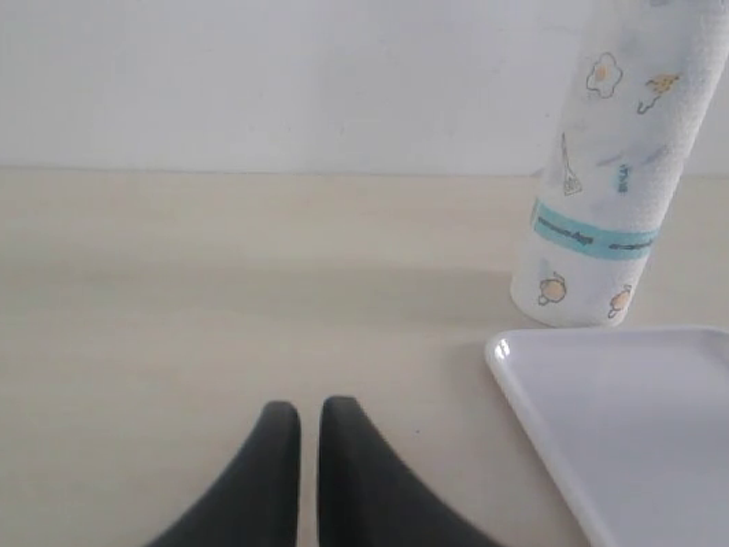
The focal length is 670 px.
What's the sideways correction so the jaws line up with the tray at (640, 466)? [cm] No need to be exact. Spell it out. Right seventeen centimetres
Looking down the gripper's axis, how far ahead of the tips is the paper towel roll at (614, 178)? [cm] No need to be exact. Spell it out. Thirty-two centimetres
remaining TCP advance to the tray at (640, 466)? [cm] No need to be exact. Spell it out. Twenty centimetres
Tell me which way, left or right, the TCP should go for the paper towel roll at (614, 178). Right
